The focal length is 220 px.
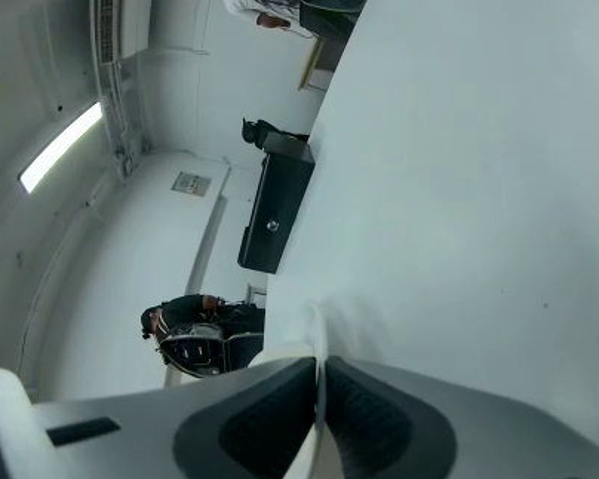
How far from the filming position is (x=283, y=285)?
1.162 feet

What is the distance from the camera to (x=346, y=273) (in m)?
0.157

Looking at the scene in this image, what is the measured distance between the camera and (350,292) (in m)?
0.144

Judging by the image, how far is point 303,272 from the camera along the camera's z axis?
265 millimetres

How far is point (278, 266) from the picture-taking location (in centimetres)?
43.6

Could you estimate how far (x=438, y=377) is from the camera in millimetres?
64

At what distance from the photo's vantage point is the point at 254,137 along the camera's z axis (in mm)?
2165

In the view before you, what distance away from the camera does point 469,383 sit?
0.052m
